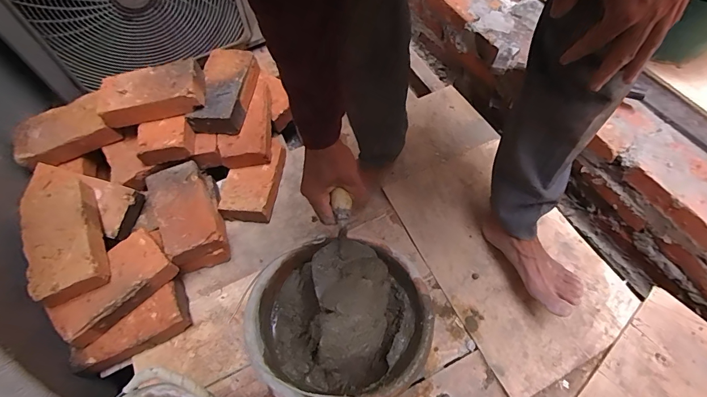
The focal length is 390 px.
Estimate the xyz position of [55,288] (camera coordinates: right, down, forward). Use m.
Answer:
(-0.447, 0.135, 0.580)

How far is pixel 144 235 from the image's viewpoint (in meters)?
0.670

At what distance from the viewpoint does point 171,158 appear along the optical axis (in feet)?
2.460

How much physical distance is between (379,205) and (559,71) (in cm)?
41.9

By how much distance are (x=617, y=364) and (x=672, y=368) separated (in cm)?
8.7

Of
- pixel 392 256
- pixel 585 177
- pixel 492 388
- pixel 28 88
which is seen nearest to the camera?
pixel 392 256

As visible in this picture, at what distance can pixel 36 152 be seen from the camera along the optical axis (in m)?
0.709

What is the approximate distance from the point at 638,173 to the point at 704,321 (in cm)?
27.0

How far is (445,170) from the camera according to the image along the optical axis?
0.837m

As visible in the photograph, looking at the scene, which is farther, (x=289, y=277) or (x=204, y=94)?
(x=204, y=94)

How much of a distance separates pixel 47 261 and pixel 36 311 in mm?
141

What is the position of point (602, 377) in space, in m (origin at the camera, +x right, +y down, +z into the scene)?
(0.402, 0.289, 0.622)

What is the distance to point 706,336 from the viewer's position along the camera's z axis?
64.7cm

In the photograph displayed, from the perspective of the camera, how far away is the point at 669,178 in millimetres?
648

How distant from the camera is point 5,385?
16.60 inches

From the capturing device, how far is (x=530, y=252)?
66.6 cm

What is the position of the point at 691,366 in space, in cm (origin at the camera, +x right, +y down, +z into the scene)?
(54.5, 27.1, 62.2)

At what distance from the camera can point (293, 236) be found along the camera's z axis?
0.778 metres

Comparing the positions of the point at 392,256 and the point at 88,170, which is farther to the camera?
the point at 88,170

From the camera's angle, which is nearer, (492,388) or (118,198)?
(492,388)

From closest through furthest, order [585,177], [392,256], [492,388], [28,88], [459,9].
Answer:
[392,256] < [492,388] < [585,177] < [459,9] < [28,88]

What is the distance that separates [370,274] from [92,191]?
1.776 feet

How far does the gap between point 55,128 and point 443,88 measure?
0.843 metres
